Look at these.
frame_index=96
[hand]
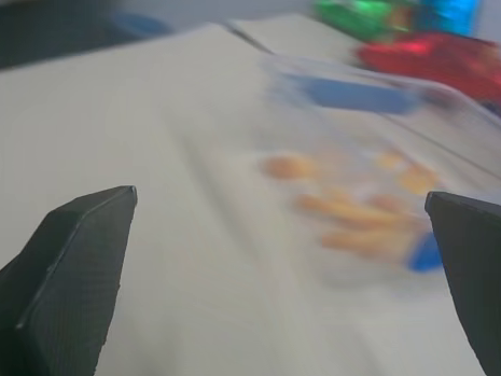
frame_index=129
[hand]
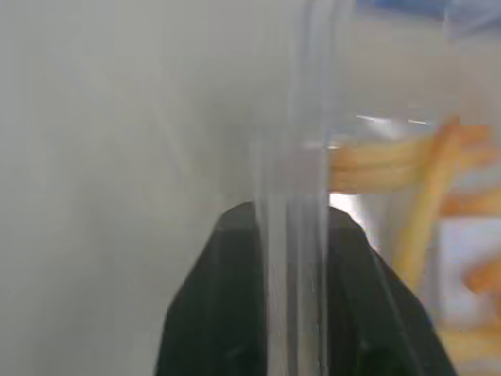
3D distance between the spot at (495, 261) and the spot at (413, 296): 0.08 meters.
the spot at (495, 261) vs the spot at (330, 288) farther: The spot at (495, 261).
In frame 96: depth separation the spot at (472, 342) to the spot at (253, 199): 0.17 meters.
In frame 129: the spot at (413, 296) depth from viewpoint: 0.07 meters.
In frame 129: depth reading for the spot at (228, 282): 0.07 meters.
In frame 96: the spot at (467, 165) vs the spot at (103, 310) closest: The spot at (103, 310).
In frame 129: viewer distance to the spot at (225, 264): 0.07 meters.
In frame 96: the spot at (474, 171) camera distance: 0.34 meters.
